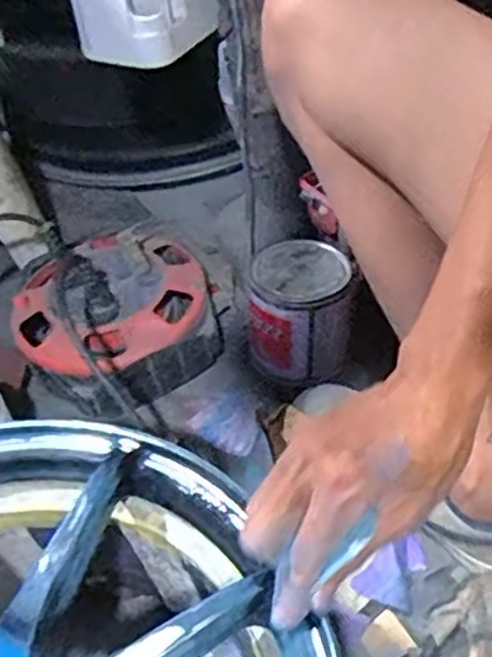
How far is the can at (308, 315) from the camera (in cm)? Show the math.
Edge pixels: (301, 239), (301, 390)
Real span ≈ 15.7 cm
Span in the image = 390 - 239 = 151 px
Focal length ≈ 740 px
Depth = focal length * real span / span in the image = 740 * 15.7 / 151 = 76.9 cm
